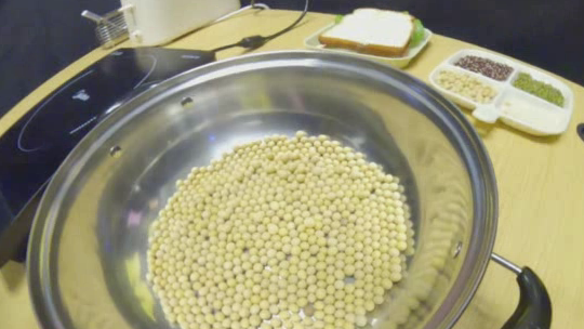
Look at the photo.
The spot at [515, 142] appears at a camera distance of 28 cm.
The camera is separated from the spot at [168, 107] by 25 cm.
With the spot at [528, 141] set to zero depth, the spot at [125, 88] sits at 7 cm.
The distance from the spot at [560, 312] to the spot at [528, 141] is 20 cm.
